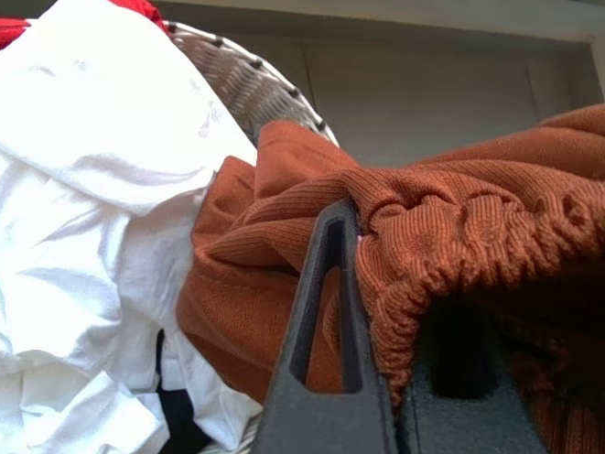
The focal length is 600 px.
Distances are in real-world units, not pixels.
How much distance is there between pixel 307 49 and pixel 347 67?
8.4cm

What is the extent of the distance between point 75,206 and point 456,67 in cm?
100.3

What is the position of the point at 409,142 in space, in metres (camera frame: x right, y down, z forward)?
(0.204, -0.160, 1.123)

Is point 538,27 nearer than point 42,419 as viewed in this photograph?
No

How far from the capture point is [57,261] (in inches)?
14.56

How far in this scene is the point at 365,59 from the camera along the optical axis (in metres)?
1.101

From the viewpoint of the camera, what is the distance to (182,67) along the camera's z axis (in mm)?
398

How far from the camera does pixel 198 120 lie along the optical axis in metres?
0.396

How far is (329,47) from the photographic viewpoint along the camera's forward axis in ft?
3.494

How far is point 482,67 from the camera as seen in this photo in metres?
1.246

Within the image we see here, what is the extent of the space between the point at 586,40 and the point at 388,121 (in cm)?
53.9

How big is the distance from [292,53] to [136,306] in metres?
0.715

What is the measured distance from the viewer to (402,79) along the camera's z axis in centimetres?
113.9

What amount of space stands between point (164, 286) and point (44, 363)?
91 millimetres

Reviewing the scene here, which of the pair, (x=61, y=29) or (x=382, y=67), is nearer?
(x=61, y=29)

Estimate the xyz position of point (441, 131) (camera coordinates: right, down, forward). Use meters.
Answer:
(0.275, -0.188, 1.165)

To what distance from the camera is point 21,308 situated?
36.4 centimetres

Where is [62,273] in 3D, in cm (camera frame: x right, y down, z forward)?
(-14.8, 2.9, 37.1)

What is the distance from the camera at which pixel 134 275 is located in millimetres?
402

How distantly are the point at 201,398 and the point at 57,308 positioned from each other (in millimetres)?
146

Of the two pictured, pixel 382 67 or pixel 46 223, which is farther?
pixel 382 67
